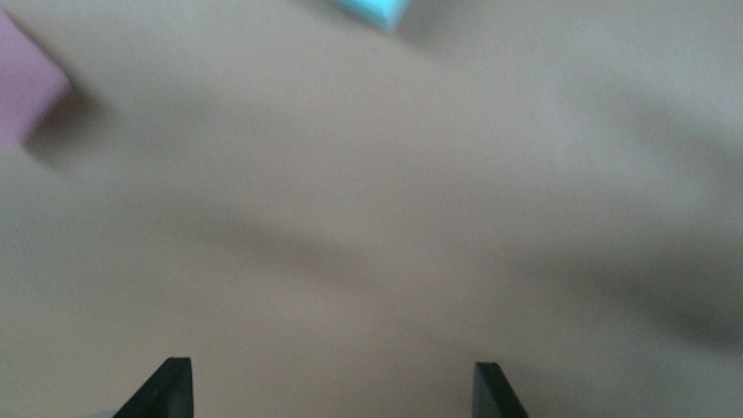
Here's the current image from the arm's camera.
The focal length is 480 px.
Prompt: Could you work out how far sideways the hand has to go to line up with the purple block?
Response: 0.188 m to the left

Prompt: in my own camera frame should I move up or down so I'm pointing straight at the purple block
Response: up

